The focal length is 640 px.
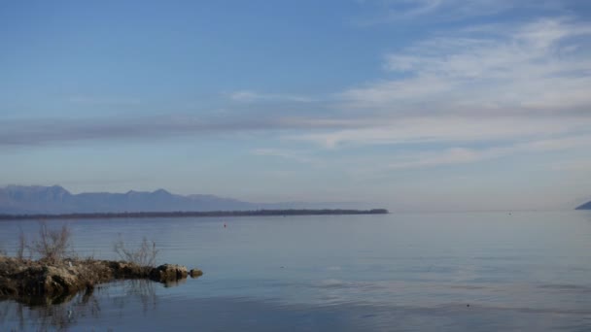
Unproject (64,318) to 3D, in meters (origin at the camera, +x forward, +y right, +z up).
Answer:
(21.56, -7.74, -5.14)

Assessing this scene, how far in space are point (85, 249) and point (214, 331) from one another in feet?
114

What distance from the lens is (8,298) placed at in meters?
26.0

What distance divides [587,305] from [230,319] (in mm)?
12663

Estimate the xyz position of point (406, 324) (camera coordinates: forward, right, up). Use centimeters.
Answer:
(2008, 348, -496)

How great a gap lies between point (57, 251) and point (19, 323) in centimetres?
1189

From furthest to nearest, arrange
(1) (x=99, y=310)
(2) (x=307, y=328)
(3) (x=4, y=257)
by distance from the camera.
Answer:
(3) (x=4, y=257) → (1) (x=99, y=310) → (2) (x=307, y=328)

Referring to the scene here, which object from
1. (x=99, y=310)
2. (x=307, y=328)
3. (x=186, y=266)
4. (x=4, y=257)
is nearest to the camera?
(x=307, y=328)

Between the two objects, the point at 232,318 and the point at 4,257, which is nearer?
the point at 232,318

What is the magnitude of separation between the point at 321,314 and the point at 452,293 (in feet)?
22.4

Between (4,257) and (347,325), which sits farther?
(4,257)

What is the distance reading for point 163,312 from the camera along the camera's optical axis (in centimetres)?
2300

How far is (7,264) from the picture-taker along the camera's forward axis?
29031 millimetres

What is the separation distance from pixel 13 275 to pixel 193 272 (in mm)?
9188

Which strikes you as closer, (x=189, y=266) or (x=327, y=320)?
(x=327, y=320)

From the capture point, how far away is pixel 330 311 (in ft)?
74.1

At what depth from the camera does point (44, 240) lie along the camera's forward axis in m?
31.5

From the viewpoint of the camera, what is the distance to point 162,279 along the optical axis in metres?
32.1

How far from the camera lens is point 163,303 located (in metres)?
25.0

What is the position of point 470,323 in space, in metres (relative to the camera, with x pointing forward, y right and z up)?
(20.14, 5.50, -4.95)

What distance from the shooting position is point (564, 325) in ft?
64.6

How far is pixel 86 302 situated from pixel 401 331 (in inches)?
509

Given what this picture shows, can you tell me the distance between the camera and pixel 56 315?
22.1 m
